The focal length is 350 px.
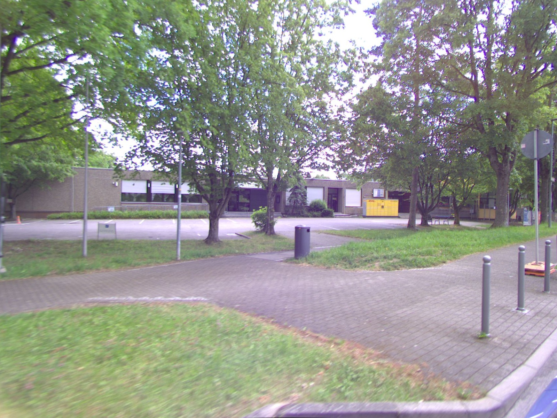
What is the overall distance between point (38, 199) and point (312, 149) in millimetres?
25974

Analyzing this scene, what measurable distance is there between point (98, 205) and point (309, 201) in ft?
70.3

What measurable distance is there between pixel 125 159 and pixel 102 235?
721cm

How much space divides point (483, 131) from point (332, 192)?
922 inches

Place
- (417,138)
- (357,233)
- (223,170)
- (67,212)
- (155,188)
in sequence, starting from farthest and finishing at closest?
(155,188), (67,212), (417,138), (357,233), (223,170)

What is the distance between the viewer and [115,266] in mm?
9566

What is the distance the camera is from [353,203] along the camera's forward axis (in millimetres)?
41503

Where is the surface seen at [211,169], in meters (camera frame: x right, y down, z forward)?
(-2.62, -1.51, 13.65)

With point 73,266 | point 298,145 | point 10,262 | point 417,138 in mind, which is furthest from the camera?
point 417,138

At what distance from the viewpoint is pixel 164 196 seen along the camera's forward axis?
3459cm

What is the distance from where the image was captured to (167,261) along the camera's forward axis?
34.7 ft

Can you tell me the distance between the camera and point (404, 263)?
8451 mm

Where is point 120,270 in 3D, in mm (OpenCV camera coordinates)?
(-4111, 1546, 9166)

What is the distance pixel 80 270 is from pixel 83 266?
0.18 m

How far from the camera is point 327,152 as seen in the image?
2024 centimetres

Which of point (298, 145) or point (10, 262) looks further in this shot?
point (298, 145)

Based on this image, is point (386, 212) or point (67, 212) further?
point (386, 212)

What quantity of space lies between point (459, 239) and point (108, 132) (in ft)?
52.6

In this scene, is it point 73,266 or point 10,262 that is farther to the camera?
point 10,262

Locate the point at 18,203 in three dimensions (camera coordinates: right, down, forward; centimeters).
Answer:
(-2236, -48, 3048)

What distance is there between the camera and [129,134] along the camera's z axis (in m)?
19.6

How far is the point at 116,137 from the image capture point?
63.5ft

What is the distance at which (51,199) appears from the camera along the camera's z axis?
1231 inches
